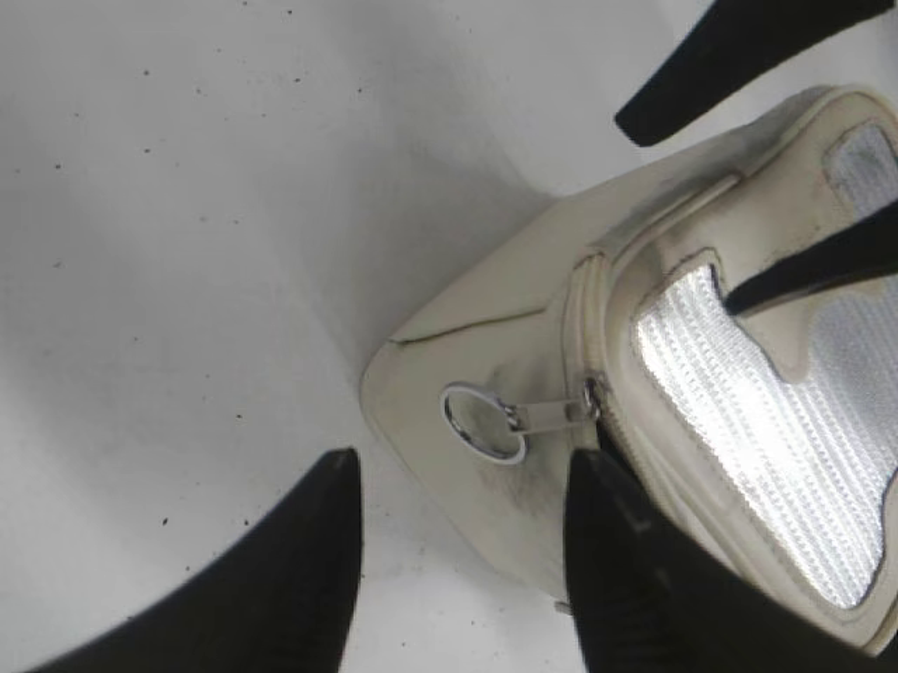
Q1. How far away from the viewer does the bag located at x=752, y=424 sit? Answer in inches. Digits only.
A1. 7.7

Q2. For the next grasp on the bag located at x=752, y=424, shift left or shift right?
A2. right

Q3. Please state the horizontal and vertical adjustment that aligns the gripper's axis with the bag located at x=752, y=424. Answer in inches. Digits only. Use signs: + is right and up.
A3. 3.2, -0.9

